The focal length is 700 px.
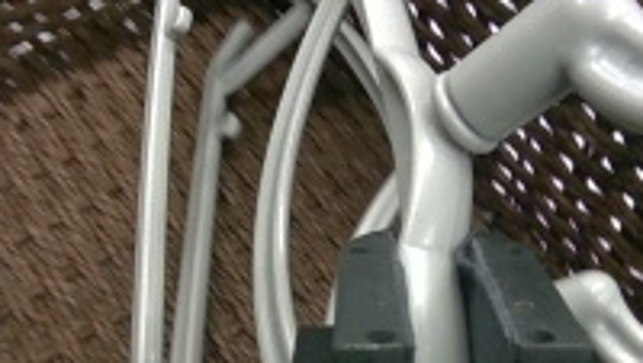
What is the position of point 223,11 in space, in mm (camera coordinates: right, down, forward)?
(-42, -74, 314)

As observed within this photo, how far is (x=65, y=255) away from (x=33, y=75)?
0.293 ft

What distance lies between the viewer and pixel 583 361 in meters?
0.072

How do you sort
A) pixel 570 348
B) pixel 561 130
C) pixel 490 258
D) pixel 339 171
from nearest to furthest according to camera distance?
pixel 570 348 < pixel 490 258 < pixel 561 130 < pixel 339 171

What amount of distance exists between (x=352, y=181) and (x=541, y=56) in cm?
17.3

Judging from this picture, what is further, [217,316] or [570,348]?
[217,316]

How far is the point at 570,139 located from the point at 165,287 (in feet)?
0.463

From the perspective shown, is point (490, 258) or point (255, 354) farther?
point (255, 354)

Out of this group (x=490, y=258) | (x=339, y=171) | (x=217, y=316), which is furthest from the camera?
(x=339, y=171)

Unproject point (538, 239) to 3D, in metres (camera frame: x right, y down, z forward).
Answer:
(0.077, 0.021, 0.241)

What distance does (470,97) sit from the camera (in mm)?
105

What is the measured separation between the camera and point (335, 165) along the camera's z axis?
0.272m

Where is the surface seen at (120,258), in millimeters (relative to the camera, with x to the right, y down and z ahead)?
(-69, 27, 246)

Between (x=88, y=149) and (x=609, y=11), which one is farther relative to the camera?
(x=88, y=149)

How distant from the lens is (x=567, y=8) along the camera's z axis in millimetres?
94

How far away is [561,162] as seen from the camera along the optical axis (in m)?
0.215

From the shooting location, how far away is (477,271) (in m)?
0.093

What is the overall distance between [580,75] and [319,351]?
0.167 feet

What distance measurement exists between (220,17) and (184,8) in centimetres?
1.7

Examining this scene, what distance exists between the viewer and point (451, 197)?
0.109m

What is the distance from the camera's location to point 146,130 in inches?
10.77

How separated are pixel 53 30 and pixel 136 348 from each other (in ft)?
0.496

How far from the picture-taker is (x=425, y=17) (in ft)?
0.785
